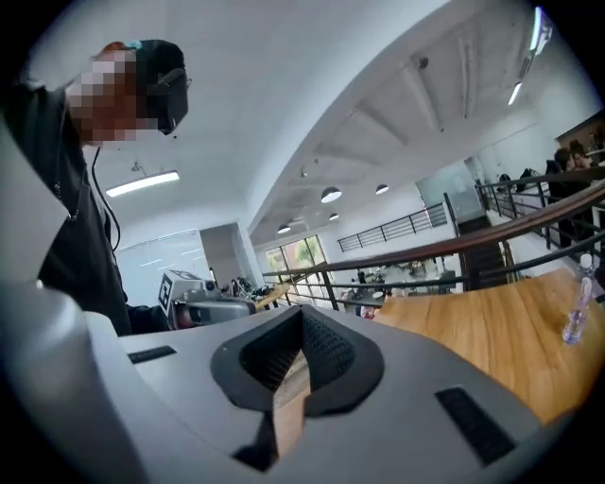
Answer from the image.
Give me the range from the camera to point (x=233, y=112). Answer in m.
It's roughly 1.505 m from the lens.
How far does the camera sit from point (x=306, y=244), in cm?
Looks like 706.6 cm.
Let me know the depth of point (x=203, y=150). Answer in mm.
I'd estimate 1900 mm.
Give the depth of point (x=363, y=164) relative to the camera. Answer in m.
4.256 m.
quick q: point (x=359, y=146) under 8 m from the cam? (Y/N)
Y
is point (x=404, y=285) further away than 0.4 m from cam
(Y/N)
Y
